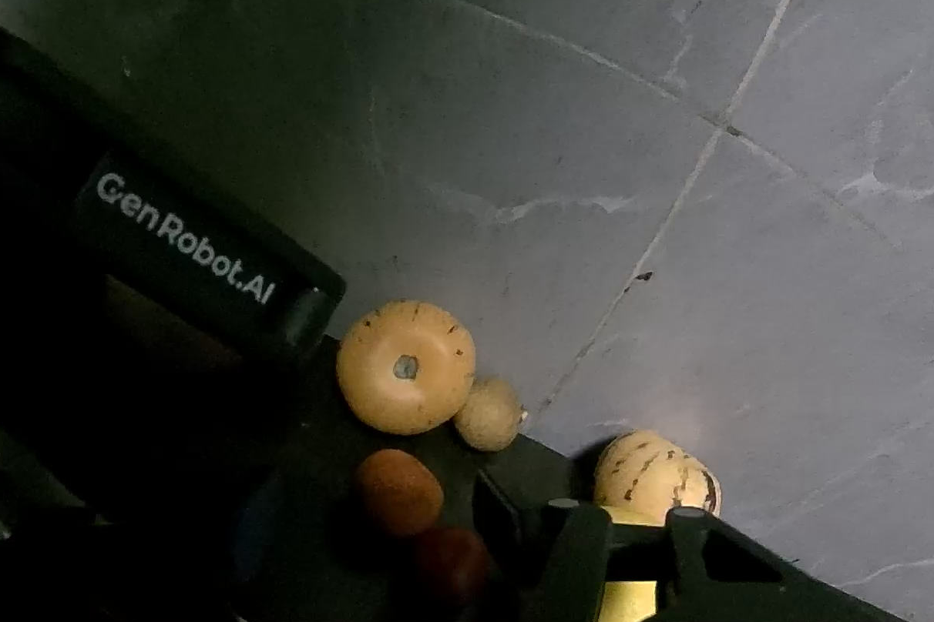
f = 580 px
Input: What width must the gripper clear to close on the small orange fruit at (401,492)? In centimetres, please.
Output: Approx. 2.2 centimetres
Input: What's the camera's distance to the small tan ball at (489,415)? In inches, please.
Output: Approx. 7.6 inches
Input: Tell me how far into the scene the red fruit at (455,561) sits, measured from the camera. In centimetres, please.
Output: Approx. 15.5 centimetres
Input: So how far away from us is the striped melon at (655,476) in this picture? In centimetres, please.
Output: Approx. 16.6 centimetres
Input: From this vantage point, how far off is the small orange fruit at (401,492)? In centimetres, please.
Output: Approx. 16.0 centimetres
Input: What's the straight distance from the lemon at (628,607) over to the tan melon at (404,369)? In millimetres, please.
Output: Approx. 99 millimetres
